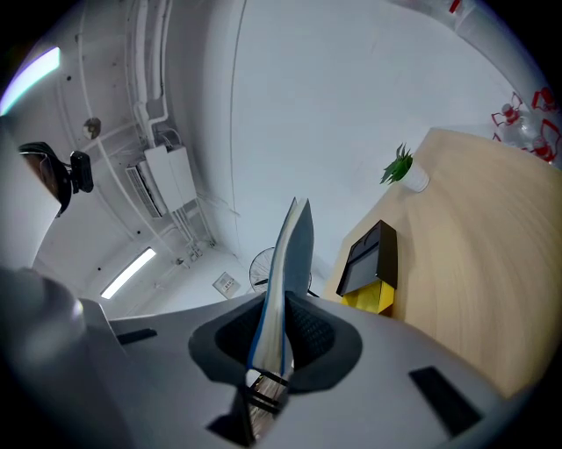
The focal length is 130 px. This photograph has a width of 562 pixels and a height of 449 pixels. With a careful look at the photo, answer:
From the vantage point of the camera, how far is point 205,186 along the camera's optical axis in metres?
1.989

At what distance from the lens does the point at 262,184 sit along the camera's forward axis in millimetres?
1256

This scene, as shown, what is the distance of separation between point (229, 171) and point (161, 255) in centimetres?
220.6

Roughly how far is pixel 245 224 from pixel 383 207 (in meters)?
1.678

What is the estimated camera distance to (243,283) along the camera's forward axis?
9.485ft

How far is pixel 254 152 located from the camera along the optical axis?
41.99 inches

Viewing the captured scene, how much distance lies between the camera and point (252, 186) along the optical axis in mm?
1345

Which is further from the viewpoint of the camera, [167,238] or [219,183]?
[167,238]

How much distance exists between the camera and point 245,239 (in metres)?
2.237

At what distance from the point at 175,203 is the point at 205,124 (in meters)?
1.153

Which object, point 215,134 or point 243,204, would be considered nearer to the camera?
point 215,134

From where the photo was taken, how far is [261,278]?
1566 mm

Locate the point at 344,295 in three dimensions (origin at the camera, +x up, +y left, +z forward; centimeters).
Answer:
(-24.3, -22.7, 41.1)

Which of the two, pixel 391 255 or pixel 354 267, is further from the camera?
pixel 354 267

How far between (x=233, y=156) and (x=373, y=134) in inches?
48.23

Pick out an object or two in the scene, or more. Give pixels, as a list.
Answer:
- notebook [290, 264]

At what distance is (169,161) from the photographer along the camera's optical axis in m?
1.240

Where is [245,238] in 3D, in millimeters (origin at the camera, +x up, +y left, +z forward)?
(-215, 591, 2210)
